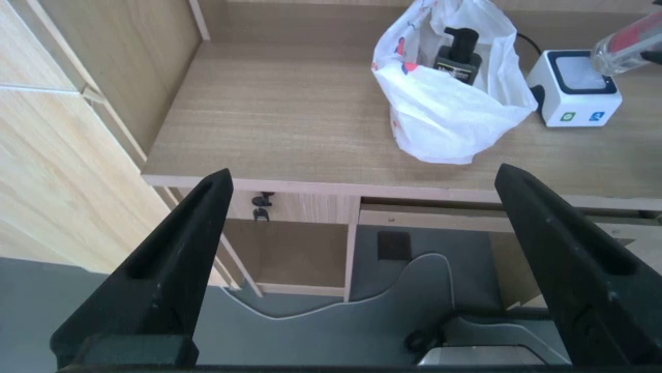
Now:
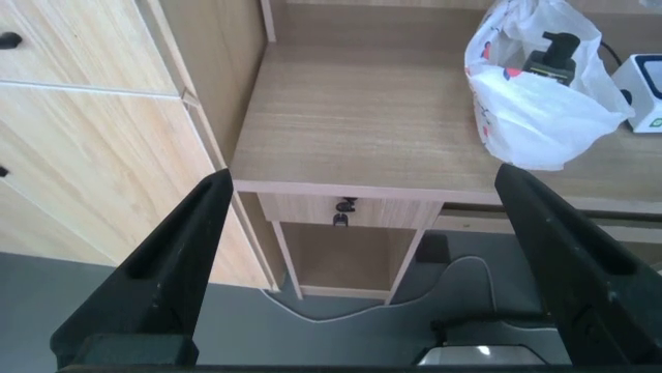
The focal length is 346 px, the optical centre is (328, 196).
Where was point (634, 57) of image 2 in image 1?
[546, 53]
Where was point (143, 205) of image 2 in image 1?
[79, 202]
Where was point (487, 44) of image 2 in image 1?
[401, 39]
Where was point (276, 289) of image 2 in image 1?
[236, 287]
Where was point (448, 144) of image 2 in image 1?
[363, 139]
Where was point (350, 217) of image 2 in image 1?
[269, 211]
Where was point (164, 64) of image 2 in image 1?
[54, 60]
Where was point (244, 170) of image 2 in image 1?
[158, 165]
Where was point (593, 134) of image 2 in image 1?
[495, 127]
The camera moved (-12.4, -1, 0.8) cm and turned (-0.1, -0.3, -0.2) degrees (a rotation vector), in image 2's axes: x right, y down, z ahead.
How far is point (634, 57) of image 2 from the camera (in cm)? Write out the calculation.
Match in image 1: (546, 53)
Lens distortion: small
Corrected for the turn = (546, 53) rotated by (0.1, 0.3, 0.2) degrees = (549, 53)
Shift in x = 549 - 634 = -85 px
Pixels from centre = 549 - 328 = 221 px
Depth = (focal length * move right - pixels from centre * move ahead) / shift = (346 * (-12.4) - 221 * 0.8) / (-85) = (-4290.4 - 176.8) / (-85) = -4467.2 / (-85) = 52.6 cm
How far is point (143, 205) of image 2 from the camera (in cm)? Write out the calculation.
Match in image 1: (79, 202)
Lens distortion: small
Corrected for the turn = (79, 202) rotated by (0.1, 0.3, 0.2) degrees = (82, 201)
Shift in x = 82 - 143 = -61 px
Pixels from centre = 82 - 328 = -246 px
Depth = (focal length * move right - pixels from centre * move ahead) / shift = (346 * (-12.4) - (-246) * 0.8) / (-61) = (-4290.4 - (-196.8)) / (-61) = -4093.6 / (-61) = 67.1 cm
